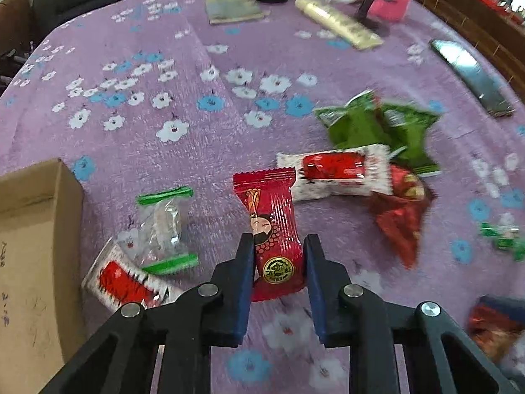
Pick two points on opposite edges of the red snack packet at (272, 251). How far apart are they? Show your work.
Actual size ≈ 6.2 cm
Edges: (263, 170), (277, 297)
Size in the image = √((277 − 263)² + (297 − 170)²) = 128 px
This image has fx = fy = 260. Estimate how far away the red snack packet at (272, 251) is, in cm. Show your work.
Distance from the camera = focal length × actual size / size in the image = 260 × 6.2 / 128 = 12.6 cm
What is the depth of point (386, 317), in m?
0.06
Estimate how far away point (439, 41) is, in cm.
31.2
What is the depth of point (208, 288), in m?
0.08
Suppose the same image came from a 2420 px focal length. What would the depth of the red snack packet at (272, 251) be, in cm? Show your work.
Distance from the camera = focal length × actual size / size in the image = 2420 × 6.2 / 128 = 117.2 cm
